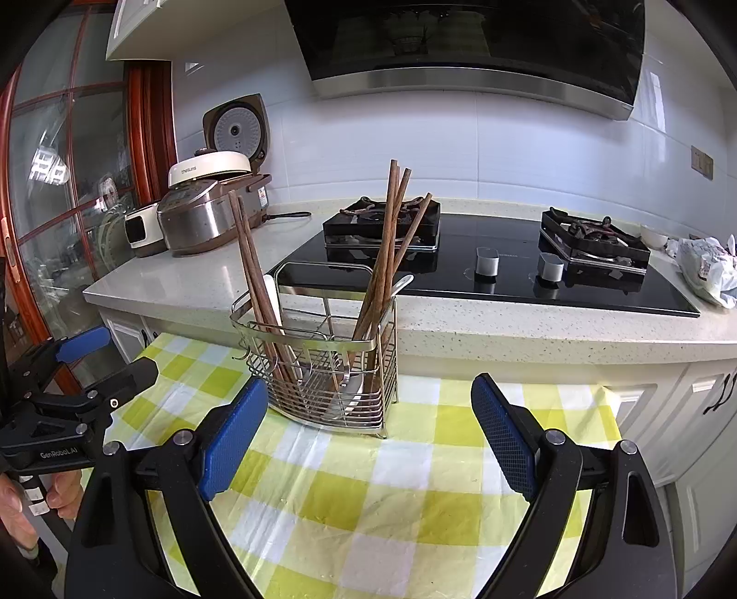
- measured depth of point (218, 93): 722 millimetres.
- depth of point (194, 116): 786 millimetres.
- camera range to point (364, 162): 783 millimetres.
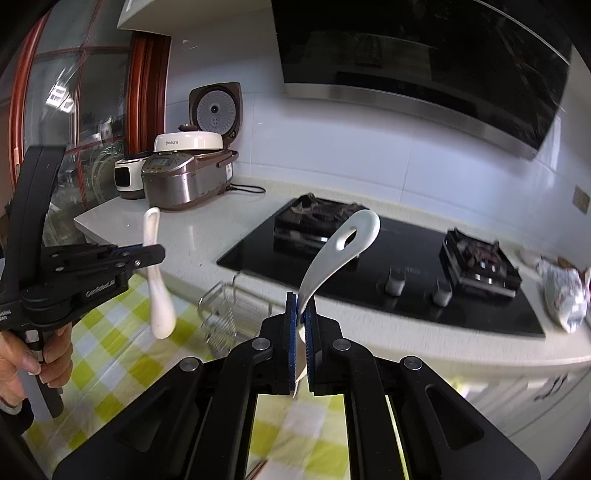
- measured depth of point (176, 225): 585 millimetres.
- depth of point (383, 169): 734 millimetres.
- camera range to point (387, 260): 498 millimetres.
